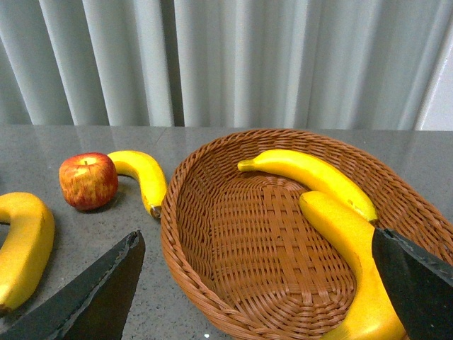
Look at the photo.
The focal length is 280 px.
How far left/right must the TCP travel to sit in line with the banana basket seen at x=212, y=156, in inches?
Laterally, the banana basket seen at x=212, y=156 lies away from the gripper tips by 1.1 in left.
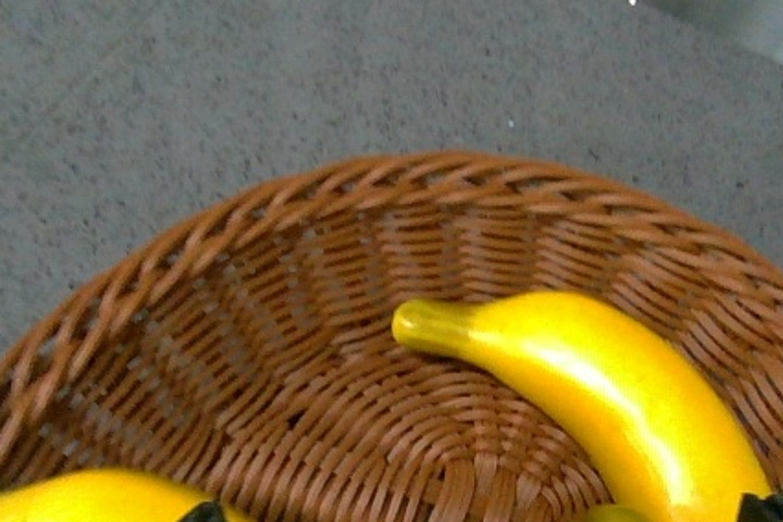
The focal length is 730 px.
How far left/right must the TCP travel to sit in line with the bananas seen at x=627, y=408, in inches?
Laterally, the bananas seen at x=627, y=408 lies away from the gripper tips by 2.2 in right.
